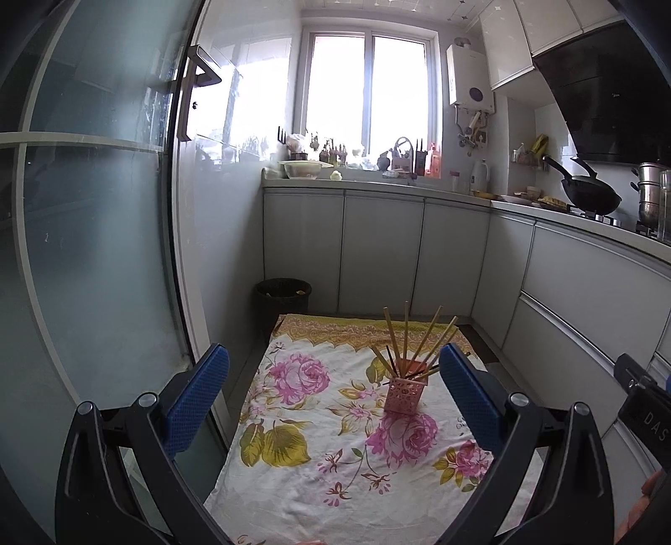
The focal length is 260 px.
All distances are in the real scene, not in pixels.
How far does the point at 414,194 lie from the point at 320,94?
1176 millimetres

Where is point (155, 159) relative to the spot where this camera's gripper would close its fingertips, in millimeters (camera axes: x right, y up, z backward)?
(-258, 199, -146)

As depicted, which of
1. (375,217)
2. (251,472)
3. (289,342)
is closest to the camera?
(251,472)

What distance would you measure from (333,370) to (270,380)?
0.15 metres

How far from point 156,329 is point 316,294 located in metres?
1.05

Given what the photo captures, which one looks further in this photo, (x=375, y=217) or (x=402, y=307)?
(x=402, y=307)

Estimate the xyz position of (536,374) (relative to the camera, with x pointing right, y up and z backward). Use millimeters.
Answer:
(807, -400, -749)

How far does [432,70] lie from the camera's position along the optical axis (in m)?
1.46

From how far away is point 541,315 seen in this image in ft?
2.56

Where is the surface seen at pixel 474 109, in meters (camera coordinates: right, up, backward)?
(0.998, 1.192, -1.390)

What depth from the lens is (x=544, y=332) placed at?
747mm

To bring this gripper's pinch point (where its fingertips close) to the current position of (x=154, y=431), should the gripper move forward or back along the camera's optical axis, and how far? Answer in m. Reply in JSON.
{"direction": "back", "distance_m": 0.080}

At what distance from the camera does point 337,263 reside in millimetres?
1298

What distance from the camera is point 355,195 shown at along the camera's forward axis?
3.903ft

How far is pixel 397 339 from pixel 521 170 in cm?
148.4

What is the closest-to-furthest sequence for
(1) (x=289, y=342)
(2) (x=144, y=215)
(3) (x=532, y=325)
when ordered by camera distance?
(2) (x=144, y=215) → (1) (x=289, y=342) → (3) (x=532, y=325)

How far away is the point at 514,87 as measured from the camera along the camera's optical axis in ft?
3.25

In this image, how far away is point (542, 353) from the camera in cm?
73.8

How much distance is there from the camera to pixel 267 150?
3.829ft

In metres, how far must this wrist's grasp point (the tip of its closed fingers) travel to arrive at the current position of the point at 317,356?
0.55

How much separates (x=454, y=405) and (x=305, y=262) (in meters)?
0.98

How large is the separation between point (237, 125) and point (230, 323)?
71.8 centimetres

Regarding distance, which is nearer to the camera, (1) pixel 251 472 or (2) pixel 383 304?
(1) pixel 251 472

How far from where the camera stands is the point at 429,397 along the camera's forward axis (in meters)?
0.52

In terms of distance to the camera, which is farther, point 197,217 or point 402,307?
point 402,307

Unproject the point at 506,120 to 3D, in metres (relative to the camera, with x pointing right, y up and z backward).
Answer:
(1.152, 1.042, -1.226)

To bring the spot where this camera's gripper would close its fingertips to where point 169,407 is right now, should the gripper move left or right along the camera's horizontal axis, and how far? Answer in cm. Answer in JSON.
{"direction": "left", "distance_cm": 5.5}
